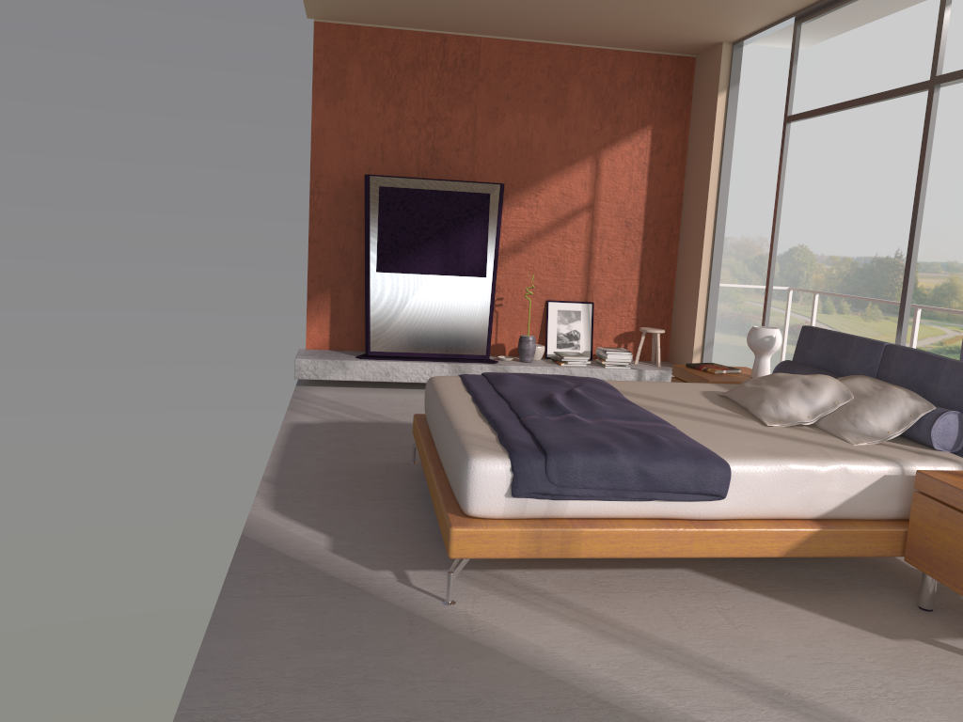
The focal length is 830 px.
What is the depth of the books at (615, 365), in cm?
771.7
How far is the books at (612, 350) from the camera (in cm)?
770.3
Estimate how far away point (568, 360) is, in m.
7.677
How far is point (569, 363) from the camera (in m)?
7.667
